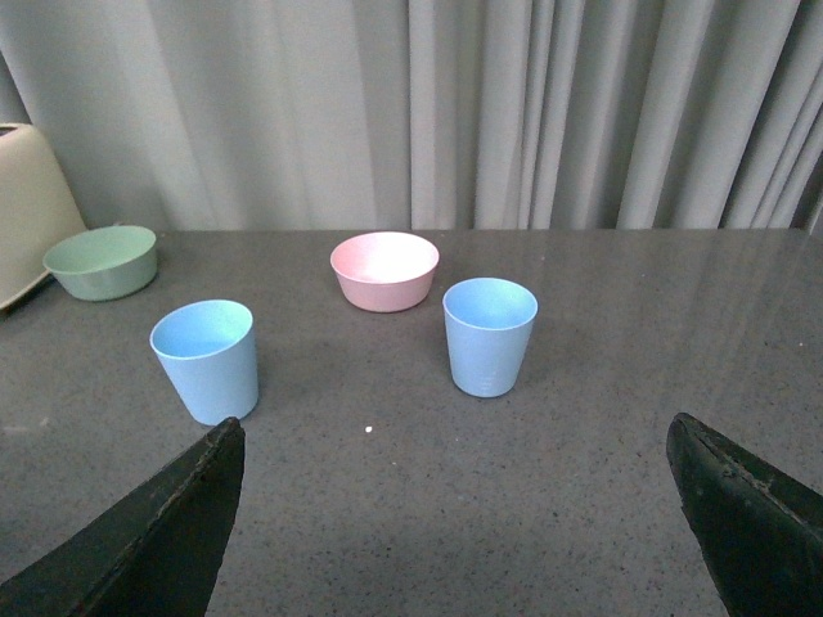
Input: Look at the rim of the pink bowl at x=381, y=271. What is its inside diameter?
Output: roughly 4 inches
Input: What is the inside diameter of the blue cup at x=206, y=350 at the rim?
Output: roughly 3 inches
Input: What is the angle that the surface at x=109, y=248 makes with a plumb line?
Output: roughly 49 deg
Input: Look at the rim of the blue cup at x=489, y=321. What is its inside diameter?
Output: roughly 3 inches
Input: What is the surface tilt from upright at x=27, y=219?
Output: roughly 1 deg
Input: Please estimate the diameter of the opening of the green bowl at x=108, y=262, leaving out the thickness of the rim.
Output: roughly 5 inches
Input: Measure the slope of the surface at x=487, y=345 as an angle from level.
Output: roughly 80 deg
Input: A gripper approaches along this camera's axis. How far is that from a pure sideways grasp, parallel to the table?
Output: roughly 33 deg
